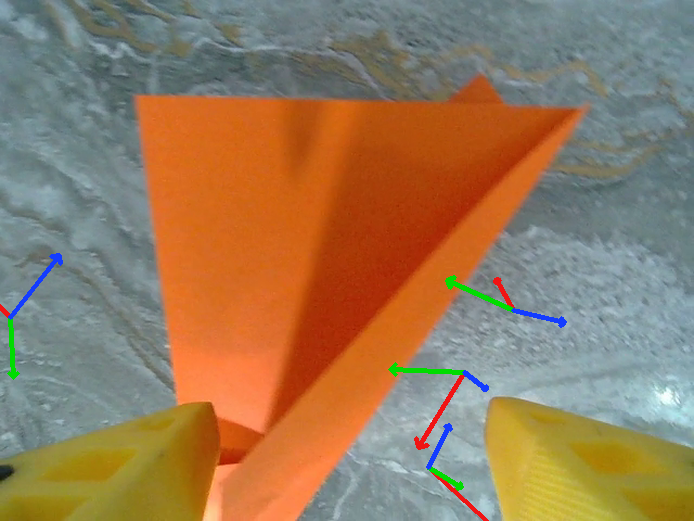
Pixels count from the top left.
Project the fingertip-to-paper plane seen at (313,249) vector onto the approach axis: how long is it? About 3.9 cm along the axis.
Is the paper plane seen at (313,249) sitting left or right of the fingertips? Going by the photo, left.
